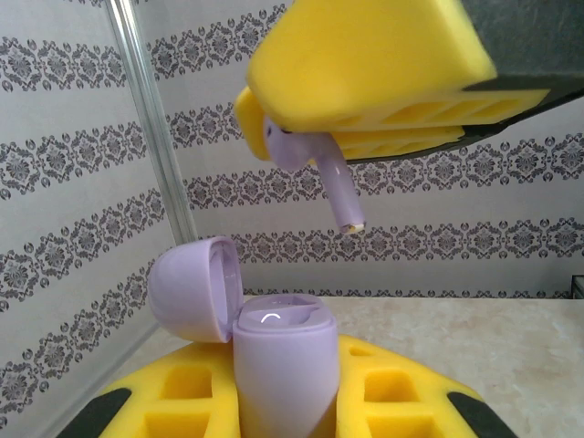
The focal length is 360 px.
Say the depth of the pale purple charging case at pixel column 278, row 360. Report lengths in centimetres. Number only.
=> 6.0
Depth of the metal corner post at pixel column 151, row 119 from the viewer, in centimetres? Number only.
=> 70.7
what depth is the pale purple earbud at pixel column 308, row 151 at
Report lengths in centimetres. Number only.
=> 7.3
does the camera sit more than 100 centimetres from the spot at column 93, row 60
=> no
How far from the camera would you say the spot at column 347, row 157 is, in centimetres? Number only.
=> 9.9
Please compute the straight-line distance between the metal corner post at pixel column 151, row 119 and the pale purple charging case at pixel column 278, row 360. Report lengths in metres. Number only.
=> 0.735
